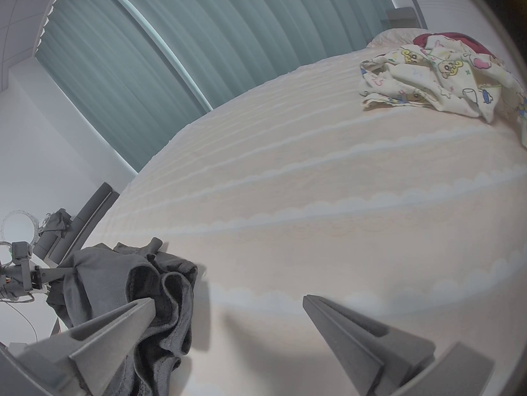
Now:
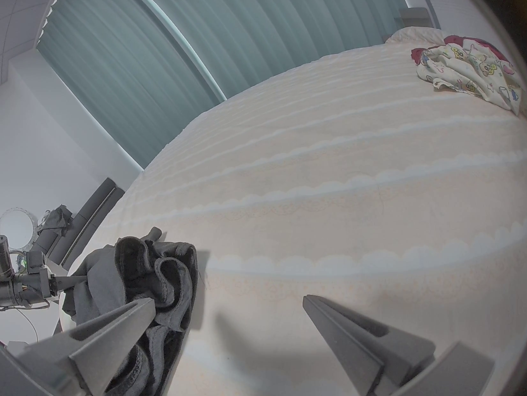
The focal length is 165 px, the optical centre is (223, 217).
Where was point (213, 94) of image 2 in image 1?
[199, 104]
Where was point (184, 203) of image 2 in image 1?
[138, 224]
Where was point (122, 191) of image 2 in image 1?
[117, 195]
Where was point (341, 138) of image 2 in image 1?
[230, 181]
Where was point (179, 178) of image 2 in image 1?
[144, 200]
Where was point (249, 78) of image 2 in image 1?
[234, 89]
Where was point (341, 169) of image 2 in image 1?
[209, 214]
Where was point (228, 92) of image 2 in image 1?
[214, 103]
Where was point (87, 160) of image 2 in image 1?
[85, 165]
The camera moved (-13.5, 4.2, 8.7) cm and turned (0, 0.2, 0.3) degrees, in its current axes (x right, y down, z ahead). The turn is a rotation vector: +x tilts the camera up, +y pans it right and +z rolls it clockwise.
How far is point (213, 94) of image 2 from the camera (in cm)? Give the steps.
Match in image 1: (199, 104)
Lens distortion: too large to triangulate
Estimated depth ≈ 126.4 cm
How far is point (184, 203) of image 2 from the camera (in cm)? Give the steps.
Match in image 1: (138, 224)
Lens distortion: too large to triangulate
Estimated depth ≈ 27.3 cm
